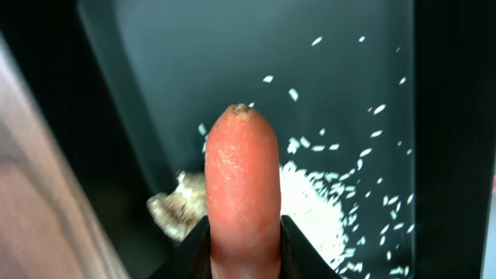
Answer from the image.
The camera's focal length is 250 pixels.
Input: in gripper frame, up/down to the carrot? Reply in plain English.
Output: 0.037m up.
